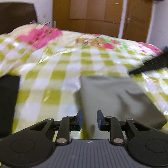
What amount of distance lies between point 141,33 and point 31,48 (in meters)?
3.286

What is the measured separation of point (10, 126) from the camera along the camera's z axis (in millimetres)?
178

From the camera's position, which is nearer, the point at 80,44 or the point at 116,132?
the point at 116,132

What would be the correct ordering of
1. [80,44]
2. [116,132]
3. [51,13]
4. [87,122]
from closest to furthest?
[116,132] → [87,122] → [80,44] → [51,13]

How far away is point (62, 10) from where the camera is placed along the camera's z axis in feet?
5.958

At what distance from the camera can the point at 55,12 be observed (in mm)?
1840

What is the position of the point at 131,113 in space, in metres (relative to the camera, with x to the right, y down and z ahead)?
(0.108, 0.066, 0.194)

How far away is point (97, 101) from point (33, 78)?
0.269m

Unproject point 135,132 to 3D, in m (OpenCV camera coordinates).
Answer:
(0.041, 0.038, 0.062)

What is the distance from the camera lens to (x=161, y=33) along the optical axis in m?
1.828

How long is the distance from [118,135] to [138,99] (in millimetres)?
196

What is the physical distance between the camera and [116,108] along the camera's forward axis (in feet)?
0.674

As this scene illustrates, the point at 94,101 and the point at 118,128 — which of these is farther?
the point at 94,101

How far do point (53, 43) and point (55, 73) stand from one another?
0.344 meters

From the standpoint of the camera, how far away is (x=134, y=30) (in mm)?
2443

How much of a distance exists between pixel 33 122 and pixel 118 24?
264.0 centimetres

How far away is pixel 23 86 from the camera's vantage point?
310mm

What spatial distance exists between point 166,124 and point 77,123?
10.88 inches

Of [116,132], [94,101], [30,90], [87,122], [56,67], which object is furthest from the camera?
[56,67]

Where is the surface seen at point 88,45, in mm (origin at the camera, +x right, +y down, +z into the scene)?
(31, -310, 733)

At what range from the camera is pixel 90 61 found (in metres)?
0.479

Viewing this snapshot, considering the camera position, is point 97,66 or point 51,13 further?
point 51,13

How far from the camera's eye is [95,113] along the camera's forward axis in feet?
0.646
